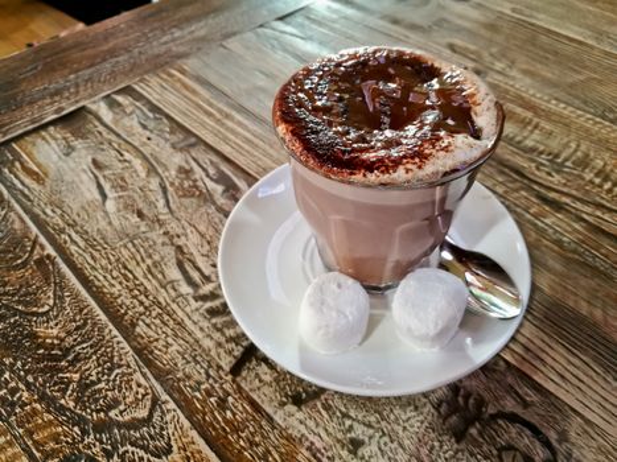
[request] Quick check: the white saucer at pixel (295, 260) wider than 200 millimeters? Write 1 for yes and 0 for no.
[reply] 0
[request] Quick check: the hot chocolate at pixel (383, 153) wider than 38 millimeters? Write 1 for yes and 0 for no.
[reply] 1
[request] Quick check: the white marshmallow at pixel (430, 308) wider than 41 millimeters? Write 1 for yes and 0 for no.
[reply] 0
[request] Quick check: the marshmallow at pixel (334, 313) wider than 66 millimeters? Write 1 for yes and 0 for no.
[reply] 0
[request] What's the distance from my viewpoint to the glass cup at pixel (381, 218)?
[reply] Around 365 millimeters.
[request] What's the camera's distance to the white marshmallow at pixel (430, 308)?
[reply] Around 351 millimeters.
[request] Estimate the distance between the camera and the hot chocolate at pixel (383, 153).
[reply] Around 352 millimeters.
